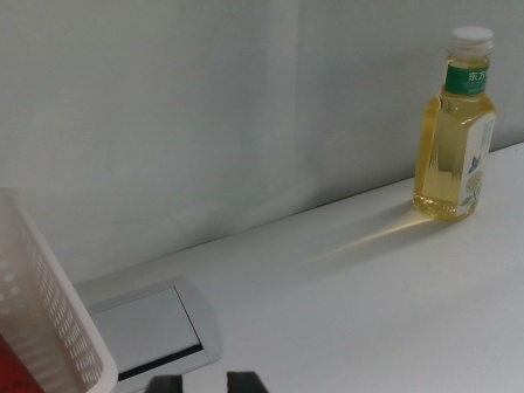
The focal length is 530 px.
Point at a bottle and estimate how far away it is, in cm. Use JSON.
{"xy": [461, 112], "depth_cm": 50.0}
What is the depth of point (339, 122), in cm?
57.9
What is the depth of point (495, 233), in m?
0.547
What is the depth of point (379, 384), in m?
0.433
